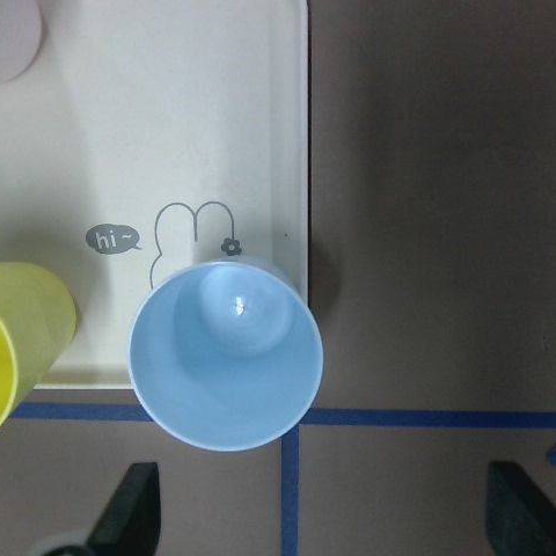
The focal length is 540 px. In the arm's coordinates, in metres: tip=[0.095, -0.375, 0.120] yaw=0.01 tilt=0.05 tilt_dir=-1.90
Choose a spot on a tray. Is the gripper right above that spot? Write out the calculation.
Tray: pixel (140, 156)
Where the gripper would land: (321, 405)
Error right in the picture ~ -0.088 m
Error up in the picture ~ 0.103 m
Picture right, in the arm's axes = (cos(yaw), sin(yaw)) = (cos(0.01), sin(0.01)) = (1.000, 0.010)
Picture up, in the arm's axes = (-sin(yaw), cos(yaw)) = (-0.010, 1.000)
Move = error right * picture right + error up * picture up = -0.088 * (1.000, 0.010) + 0.103 * (-0.010, 1.000) = (-0.089, 0.102) m
Target = tip + move = (0.095, -0.375) + (-0.089, 0.102) = (0.006, -0.273) m
Length of the move = sqrt((-0.089)**2 + 0.102**2) = 0.135 m
Lined up (within 0.02 m)? 0.135 >= 0.02, so no
